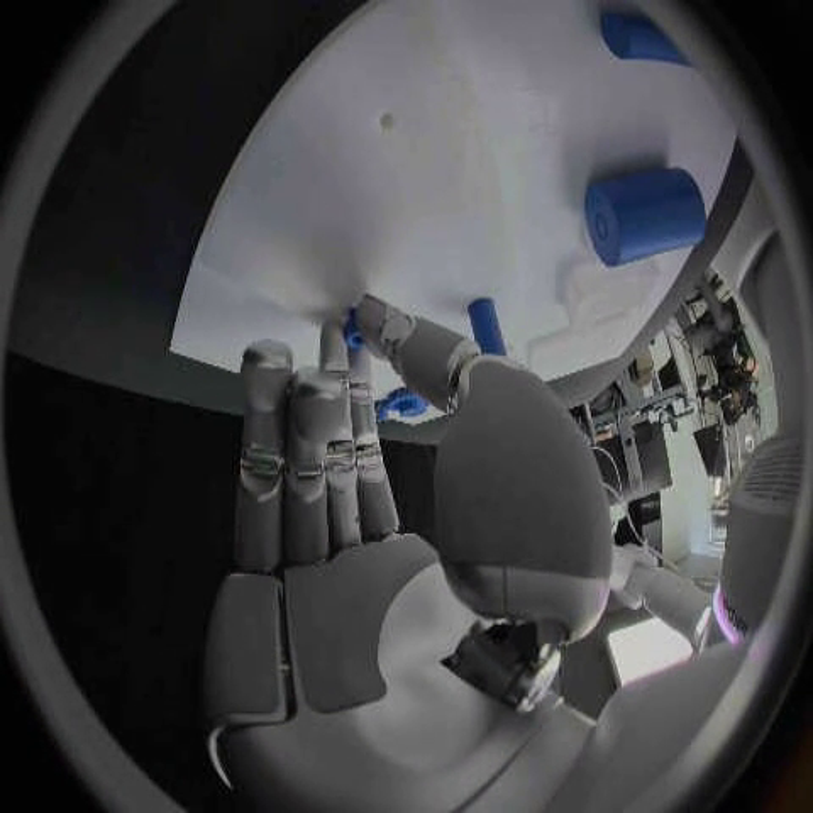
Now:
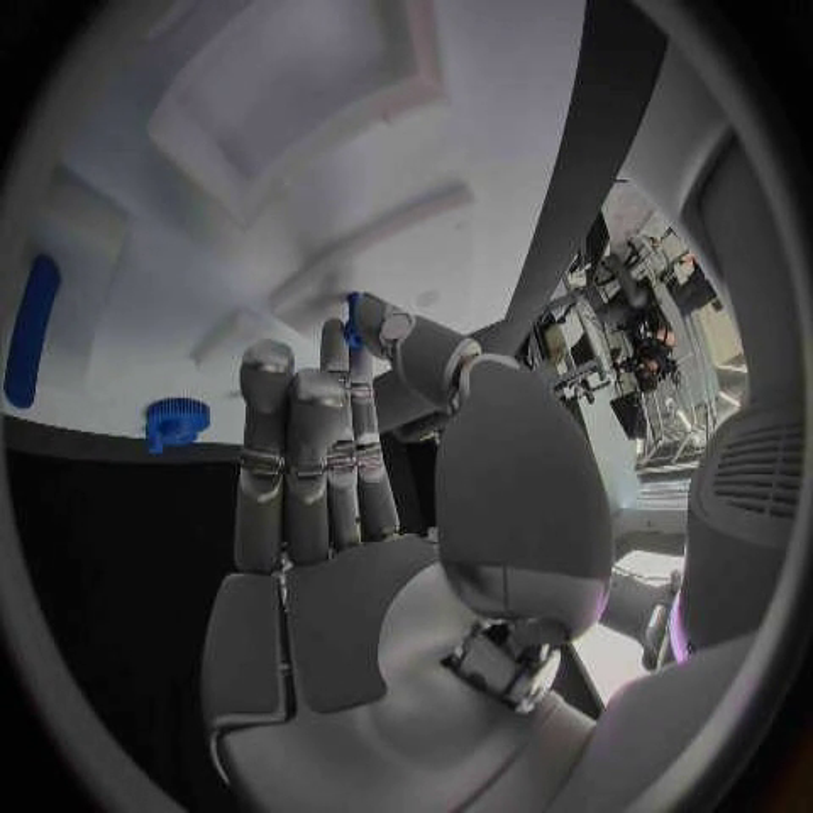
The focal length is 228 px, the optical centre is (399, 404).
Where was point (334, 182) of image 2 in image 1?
[588, 307]
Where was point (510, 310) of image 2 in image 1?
[624, 351]
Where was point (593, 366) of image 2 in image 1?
[679, 392]
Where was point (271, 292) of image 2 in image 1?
[535, 339]
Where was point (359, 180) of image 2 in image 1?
[595, 307]
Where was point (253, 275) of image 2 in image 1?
[536, 332]
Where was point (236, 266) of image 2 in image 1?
[533, 327]
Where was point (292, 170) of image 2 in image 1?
[579, 301]
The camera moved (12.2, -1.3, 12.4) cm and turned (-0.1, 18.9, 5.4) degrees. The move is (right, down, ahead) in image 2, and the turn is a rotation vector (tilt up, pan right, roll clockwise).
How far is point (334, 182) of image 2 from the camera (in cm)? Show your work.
In image 1: (588, 307)
Lens distortion: too large to triangulate
Estimated depth ≈ 6.7 cm
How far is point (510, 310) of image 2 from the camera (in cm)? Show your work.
In image 1: (624, 351)
Lens distortion: too large to triangulate
Estimated depth ≈ 22.2 cm
